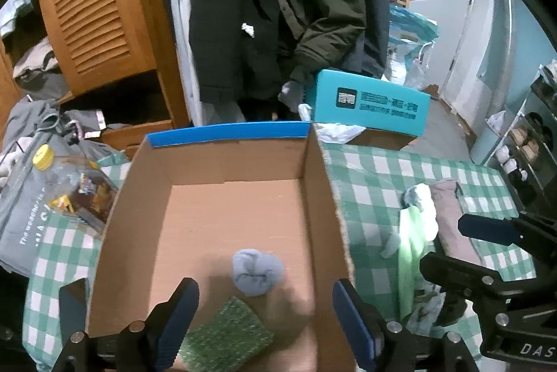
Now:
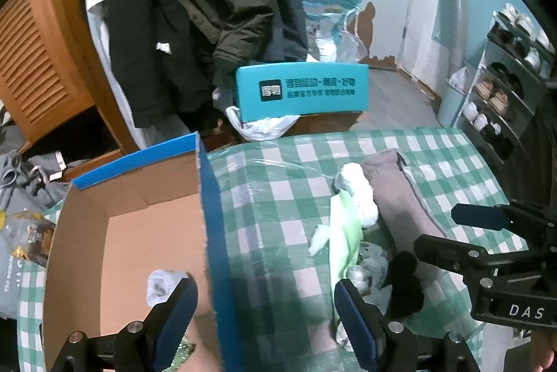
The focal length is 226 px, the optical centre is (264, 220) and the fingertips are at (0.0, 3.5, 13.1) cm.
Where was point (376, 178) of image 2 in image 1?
[439, 201]
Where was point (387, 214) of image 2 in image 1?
[445, 234]
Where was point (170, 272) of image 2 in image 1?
[263, 253]
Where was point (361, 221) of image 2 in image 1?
[426, 235]
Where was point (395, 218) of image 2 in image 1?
[450, 238]
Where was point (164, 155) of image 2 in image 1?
[267, 134]
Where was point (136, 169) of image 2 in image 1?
[231, 140]
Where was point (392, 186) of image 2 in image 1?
[450, 211]
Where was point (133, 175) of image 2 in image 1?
[224, 146]
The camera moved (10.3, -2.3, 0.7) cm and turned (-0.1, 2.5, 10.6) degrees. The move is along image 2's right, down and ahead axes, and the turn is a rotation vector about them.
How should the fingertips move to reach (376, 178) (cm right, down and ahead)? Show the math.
In image 1: (439, 201)
Lens distortion: too large to triangulate
Depth by eye ≈ 29.5 cm
Right of the camera ≈ 16.2 cm
Down from the camera ≈ -6.1 cm
Offset = (right, down, depth) - fingertips = (16.2, -6.1, 29.5) - (0.0, 3.5, 13.1) = (16.2, -9.6, 16.4) cm
Would closing now pinch that exact spot? no
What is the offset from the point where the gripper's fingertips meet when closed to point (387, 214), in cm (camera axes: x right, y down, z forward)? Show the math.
In image 1: (445, 234)
Lens distortion: too large to triangulate
Depth by eye ≈ 27.7 cm
Right of the camera ≈ 16.8 cm
Down from the camera ≈ -0.8 cm
Offset = (right, down, depth) - fingertips = (16.8, -0.8, 27.7) - (0.0, 3.5, 13.1) = (16.8, -4.3, 14.6) cm
Would closing now pinch that exact spot? no
